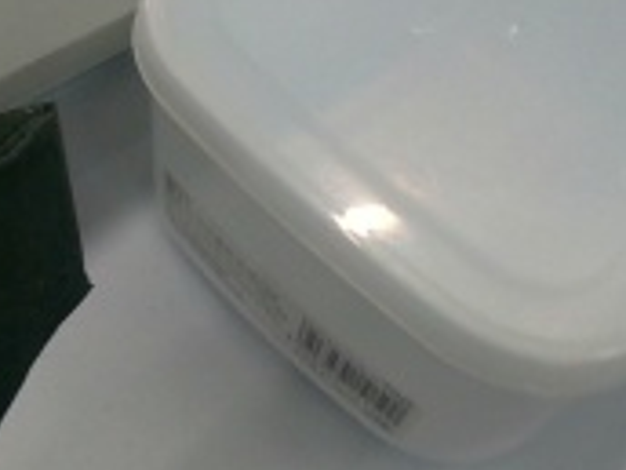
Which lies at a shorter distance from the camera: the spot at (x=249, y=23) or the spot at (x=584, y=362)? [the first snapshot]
The spot at (x=584, y=362)
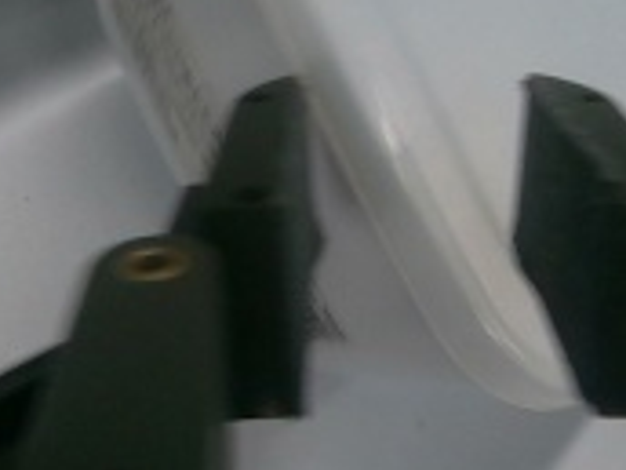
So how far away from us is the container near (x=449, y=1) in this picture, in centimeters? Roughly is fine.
13 cm
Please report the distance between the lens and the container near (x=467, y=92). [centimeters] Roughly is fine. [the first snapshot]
14 cm
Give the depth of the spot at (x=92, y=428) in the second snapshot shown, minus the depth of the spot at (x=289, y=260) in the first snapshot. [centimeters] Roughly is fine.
-8 cm
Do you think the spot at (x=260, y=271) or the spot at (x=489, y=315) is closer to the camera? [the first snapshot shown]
The spot at (x=489, y=315)
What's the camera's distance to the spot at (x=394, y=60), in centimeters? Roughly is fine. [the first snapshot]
14 cm
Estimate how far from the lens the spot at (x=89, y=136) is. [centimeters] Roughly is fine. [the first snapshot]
20 cm
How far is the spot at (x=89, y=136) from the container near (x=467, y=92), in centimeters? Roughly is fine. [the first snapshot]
10 cm
